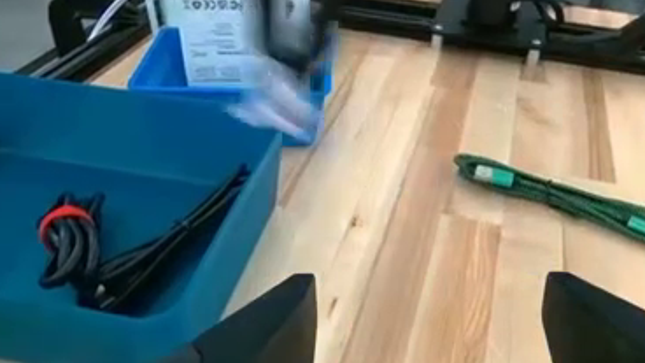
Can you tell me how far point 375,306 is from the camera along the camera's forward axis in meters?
0.343

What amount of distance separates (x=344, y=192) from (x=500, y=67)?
0.282m

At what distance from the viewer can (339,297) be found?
0.349 metres

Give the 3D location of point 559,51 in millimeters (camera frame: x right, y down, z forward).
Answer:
(265, -145, 611)

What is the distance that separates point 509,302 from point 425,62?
0.339 metres

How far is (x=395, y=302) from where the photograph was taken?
13.54 inches

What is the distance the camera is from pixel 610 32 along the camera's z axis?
616 mm

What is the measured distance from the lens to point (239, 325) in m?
0.082

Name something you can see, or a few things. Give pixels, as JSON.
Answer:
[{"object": "red tie", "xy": [72, 211]}]

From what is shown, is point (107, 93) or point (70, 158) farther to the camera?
point (70, 158)

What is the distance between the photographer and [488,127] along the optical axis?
50.6 cm

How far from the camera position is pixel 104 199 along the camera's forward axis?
422 mm

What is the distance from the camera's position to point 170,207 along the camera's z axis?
41.6 cm

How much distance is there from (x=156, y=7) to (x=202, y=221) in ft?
0.883

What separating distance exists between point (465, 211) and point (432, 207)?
25mm

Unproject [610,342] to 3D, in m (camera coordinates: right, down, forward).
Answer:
(0.042, 0.023, 0.077)

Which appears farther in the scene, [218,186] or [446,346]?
[218,186]

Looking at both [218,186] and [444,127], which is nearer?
[218,186]
